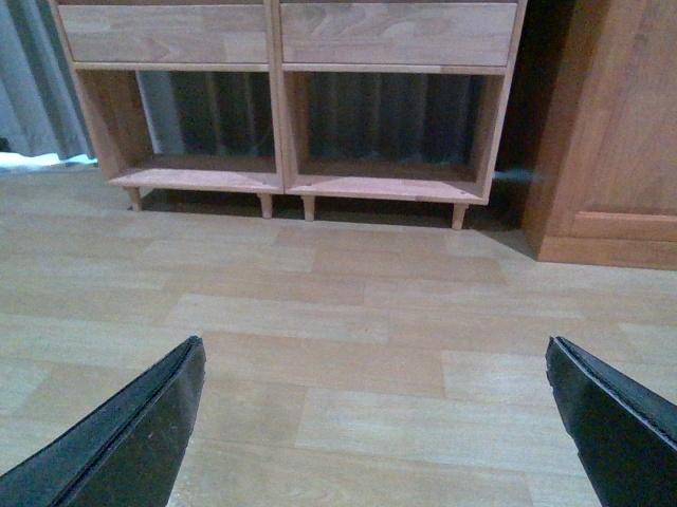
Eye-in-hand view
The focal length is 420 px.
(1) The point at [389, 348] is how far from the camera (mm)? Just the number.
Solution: 838
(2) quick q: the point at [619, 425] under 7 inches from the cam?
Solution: yes
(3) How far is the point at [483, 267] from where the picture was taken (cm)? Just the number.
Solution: 105.7
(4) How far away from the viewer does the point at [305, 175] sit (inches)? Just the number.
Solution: 54.3
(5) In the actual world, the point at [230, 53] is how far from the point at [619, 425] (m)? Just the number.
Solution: 1.204
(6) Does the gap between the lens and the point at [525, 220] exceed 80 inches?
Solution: no
